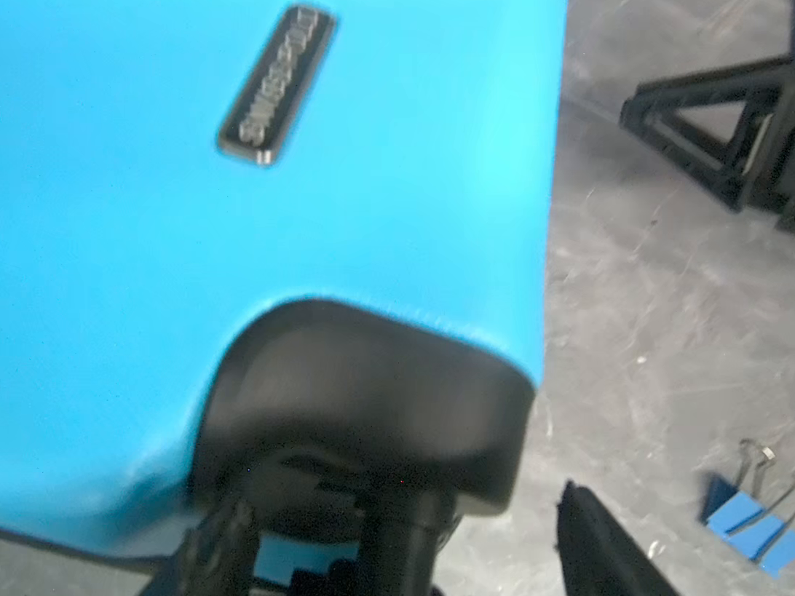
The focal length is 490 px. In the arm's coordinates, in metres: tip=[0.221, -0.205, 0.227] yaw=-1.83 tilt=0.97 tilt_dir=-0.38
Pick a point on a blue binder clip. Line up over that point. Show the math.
Blue binder clip: at (743, 519)
Spot straight below the gripper: (400, 519)
Offset right in the image ~ 0.252 m
Offset up in the image ~ -0.003 m
Image right, in the arm's axes = (cos(yaw), sin(yaw)) = (cos(-1.83), sin(-1.83)) = (-0.256, -0.967)
Image up, in the arm's axes = (-sin(yaw), cos(yaw)) = (0.967, -0.256)
Move = offset right * image right + offset up * image up = 0.252 * (-0.256, -0.967) + (-0.003) * (0.967, -0.256) = (-0.067, -0.243) m
Goal = tip + move = (0.221, -0.205) + (-0.067, -0.243) = (0.154, -0.448) m
Length of the move = sqrt((-0.067)**2 + (-0.243)**2) = 0.252 m
Lined up before moving (within 0.02 m)? 0.252 >= 0.02, so no
